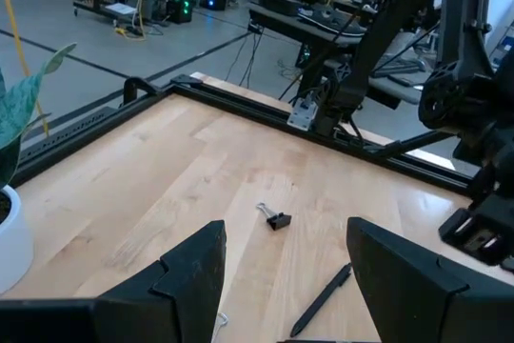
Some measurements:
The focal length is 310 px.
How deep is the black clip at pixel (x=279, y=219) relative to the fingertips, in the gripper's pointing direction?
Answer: 30.1 centimetres.
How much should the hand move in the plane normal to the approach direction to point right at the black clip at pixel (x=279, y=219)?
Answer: Right by 2.3 centimetres, down by 15.8 centimetres.
